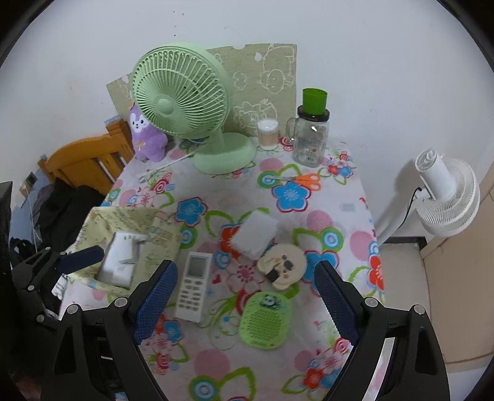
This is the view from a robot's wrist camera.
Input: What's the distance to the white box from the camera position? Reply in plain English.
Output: The white box has a depth from the camera of 12.6 in.
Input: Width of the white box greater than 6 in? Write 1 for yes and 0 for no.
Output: 0
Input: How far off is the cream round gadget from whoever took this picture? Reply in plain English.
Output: From where the picture was taken, the cream round gadget is about 11.9 in away.
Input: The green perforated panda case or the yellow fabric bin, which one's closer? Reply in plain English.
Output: In the depth comparison of the yellow fabric bin and the green perforated panda case, the closer one is the green perforated panda case.
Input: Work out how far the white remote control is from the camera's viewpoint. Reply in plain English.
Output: By my estimate, the white remote control is 11.2 in from the camera.
